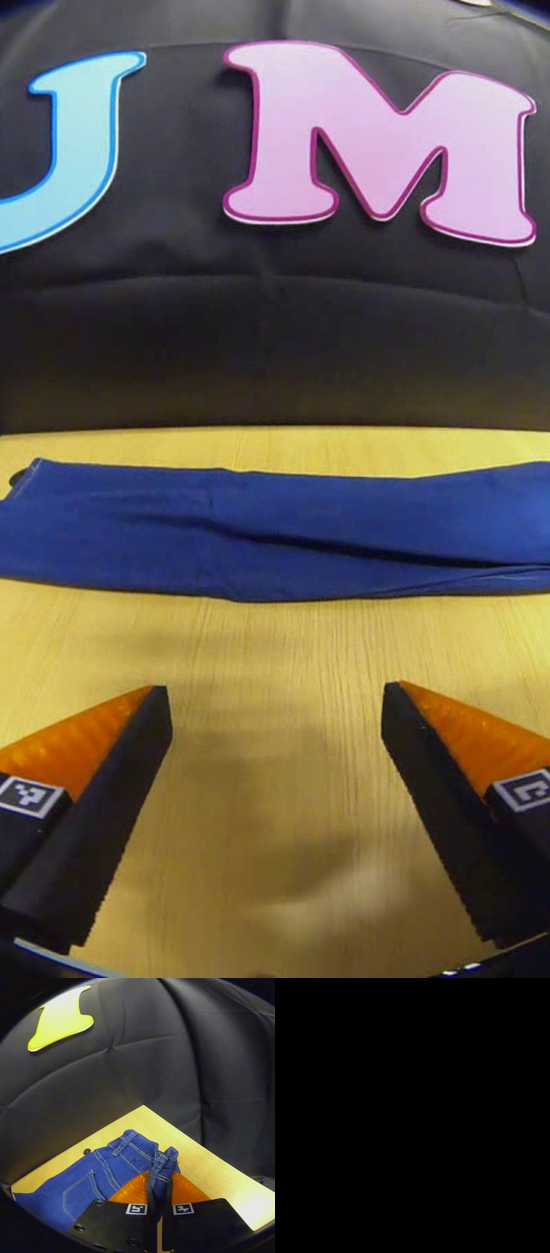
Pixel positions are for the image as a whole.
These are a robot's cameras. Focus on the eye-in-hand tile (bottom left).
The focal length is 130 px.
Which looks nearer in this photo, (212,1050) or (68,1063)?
(68,1063)

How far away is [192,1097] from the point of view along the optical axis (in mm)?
440

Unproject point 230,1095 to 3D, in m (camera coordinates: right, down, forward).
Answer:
(0.350, -0.092, 0.362)

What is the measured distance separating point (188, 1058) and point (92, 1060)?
29.0 centimetres

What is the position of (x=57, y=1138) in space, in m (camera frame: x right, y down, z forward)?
(-0.213, 0.066, 0.266)

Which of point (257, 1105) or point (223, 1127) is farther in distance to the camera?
point (223, 1127)

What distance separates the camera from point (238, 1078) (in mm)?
303

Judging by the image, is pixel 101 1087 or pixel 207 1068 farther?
pixel 207 1068

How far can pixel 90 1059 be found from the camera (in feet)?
0.700

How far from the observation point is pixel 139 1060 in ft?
0.863

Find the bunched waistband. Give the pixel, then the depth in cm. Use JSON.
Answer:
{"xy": [161, 1165], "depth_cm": 13.7}

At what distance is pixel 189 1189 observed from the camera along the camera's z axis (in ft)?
0.267

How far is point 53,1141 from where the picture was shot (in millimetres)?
262

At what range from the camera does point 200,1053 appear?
340 millimetres

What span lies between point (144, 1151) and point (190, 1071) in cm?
34.9

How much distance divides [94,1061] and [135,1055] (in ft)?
0.313

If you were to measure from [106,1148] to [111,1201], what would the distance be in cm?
12.9

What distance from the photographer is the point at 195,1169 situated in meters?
0.143
